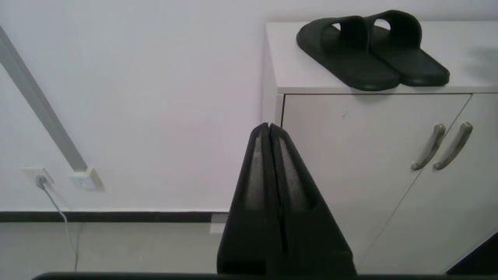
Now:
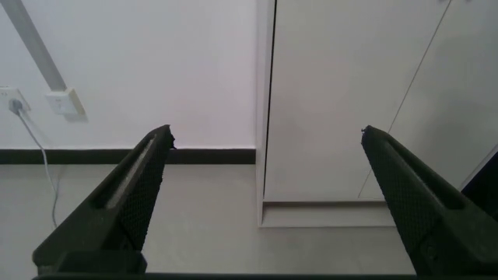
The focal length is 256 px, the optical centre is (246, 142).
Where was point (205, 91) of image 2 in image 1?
[213, 170]
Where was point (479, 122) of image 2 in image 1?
[450, 231]
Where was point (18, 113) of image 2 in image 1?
[43, 188]
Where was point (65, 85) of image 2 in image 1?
[86, 166]
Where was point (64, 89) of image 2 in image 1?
[85, 169]
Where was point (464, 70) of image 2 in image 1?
[436, 205]
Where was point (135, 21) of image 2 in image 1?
[151, 122]
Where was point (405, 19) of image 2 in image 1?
[385, 181]
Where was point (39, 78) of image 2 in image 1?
[63, 161]
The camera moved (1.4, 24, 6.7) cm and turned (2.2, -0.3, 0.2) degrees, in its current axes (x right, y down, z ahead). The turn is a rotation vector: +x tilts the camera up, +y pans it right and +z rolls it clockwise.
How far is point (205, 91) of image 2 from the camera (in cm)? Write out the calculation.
Match in image 1: (213, 170)
Lens distortion: small
With the camera's turn undone = (213, 170) rotated by (-2.2, 0.3, -0.2) degrees = (214, 180)
Parallax in y = 180 − 91 = 89 px
Pixels from centre = 180 − 142 = 38 px
Depth = (focal length × move down − pixels from centre × move ahead) ÷ parallax = (256 × 24 − 38 × 6.7) ÷ 89 = (6144 − 254.6) ÷ 89 = 5889.4 ÷ 89 = 66.2 cm
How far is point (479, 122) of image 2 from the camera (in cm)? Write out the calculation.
Match in image 1: (450, 231)
Lens distortion: small
With the camera's turn undone = (450, 231) rotated by (-2.2, 0.3, -0.2) degrees = (455, 242)
Parallax in y = 242 − 122 = 120 px
Pixels from centre = 242 − 142 = 100 px
Depth = (focal length × move down − pixels from centre × move ahead) ÷ parallax = (256 × 24 − 100 × 6.7) ÷ 120 = (6144 − 670) ÷ 120 = 5474 ÷ 120 = 45.6 cm
